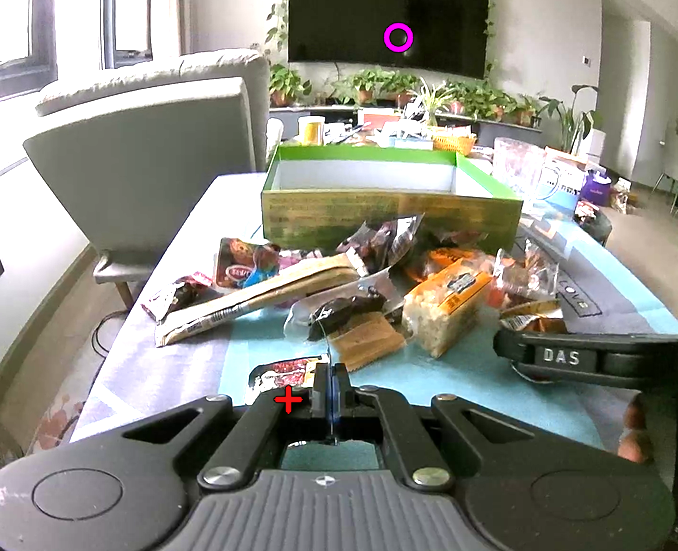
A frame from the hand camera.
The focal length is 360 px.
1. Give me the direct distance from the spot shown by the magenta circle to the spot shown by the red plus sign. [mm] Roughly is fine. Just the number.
2950
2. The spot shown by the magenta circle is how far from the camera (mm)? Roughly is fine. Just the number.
2309
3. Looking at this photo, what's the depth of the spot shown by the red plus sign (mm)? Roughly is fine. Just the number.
99
